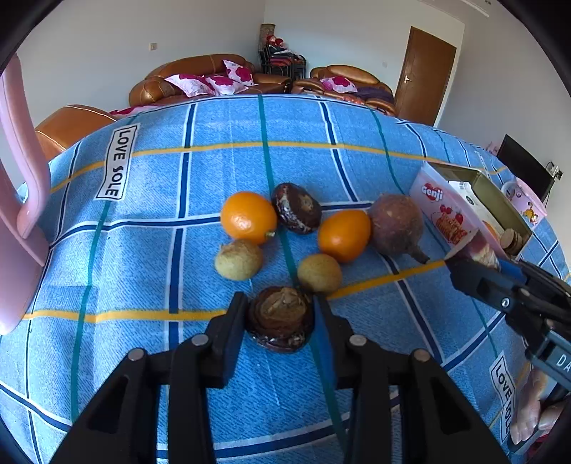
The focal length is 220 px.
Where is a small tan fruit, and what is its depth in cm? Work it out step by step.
Position in the image: (238, 260)
Edge pixels: (220, 250), (259, 270)
Size in the image = sqrt((259 - 220)**2 + (270 - 250)**2) = 44 px
True size ~ 2.6 cm
Depth = focal length * true size / size in the image = 220 * 2.6 / 44 = 13.0 cm
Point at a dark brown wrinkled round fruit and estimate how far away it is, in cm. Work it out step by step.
Position in the image: (280, 314)
Edge pixels: (250, 304), (311, 332)
Size in the image = sqrt((311 - 250)**2 + (332 - 304)**2) = 67 px
True size ~ 3.3 cm
Depth = focal length * true size / size in the image = 220 * 3.3 / 67 = 10.8 cm
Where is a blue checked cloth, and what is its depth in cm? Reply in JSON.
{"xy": [129, 276], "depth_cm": 11.7}
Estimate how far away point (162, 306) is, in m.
0.112
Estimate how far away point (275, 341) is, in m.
0.097
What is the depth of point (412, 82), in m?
2.535
